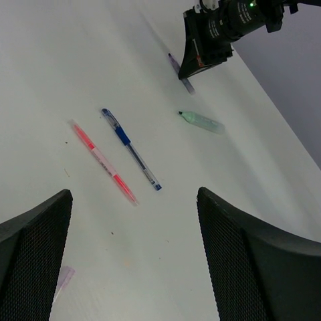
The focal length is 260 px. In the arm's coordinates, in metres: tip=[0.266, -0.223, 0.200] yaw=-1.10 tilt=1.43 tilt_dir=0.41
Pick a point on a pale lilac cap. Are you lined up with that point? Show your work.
Pale lilac cap: at (63, 277)
Where the gripper would land, going straight down: (63, 256)
Offset right in the image ≈ 0.003 m
Offset up in the image ≈ -0.023 m
Image right, in the arm's axes = (cos(yaw), sin(yaw)) = (cos(-1.10), sin(-1.10)) = (0.454, -0.891)
Image up, in the arm's axes = (-sin(yaw), cos(yaw)) = (0.891, 0.454)
Move = offset right * image right + offset up * image up = 0.003 * (0.454, -0.891) + (-0.023) * (0.891, 0.454) = (-0.019, -0.013) m
Target = tip + move = (0.266, -0.223) + (-0.019, -0.013) = (0.247, -0.236) m
Distance to move = sqrt((-0.019)^2 + (-0.013)^2) = 0.023 m
Lined up (within 0.02 m)? 0.023 >= 0.02, so no
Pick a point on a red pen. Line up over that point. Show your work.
Red pen: at (103, 161)
Where the gripper would land, going straight down: (63, 256)
Offset right in the image ≈ 0.036 m
Offset up in the image ≈ 0.130 m
Image right, in the arm's axes = (cos(yaw), sin(yaw)) = (cos(-1.10), sin(-1.10)) = (0.454, -0.891)
Image up, in the arm's axes = (-sin(yaw), cos(yaw)) = (0.891, 0.454)
Move = offset right * image right + offset up * image up = 0.036 * (0.454, -0.891) + 0.130 * (0.891, 0.454) = (0.132, 0.027) m
Target = tip + move = (0.266, -0.223) + (0.132, 0.027) = (0.398, -0.196) m
Distance to move = sqrt(0.132^2 + 0.027^2) = 0.135 m
Already lined up (within 0.02 m)? 0.135 >= 0.02, so no
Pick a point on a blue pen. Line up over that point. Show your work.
Blue pen: at (132, 148)
Where the gripper would land, going straight down: (63, 256)
Offset right in the image ≈ 0.080 m
Offset up in the image ≈ 0.164 m
Image right, in the arm's axes = (cos(yaw), sin(yaw)) = (cos(-1.10), sin(-1.10)) = (0.454, -0.891)
Image up, in the arm's axes = (-sin(yaw), cos(yaw)) = (0.891, 0.454)
Move = offset right * image right + offset up * image up = 0.080 * (0.454, -0.891) + 0.164 * (0.891, 0.454) = (0.182, 0.003) m
Target = tip + move = (0.266, -0.223) + (0.182, 0.003) = (0.448, -0.220) m
Distance to move = sqrt(0.182^2 + 0.003^2) = 0.182 m
Already lined up (within 0.02 m)? 0.182 >= 0.02, so no
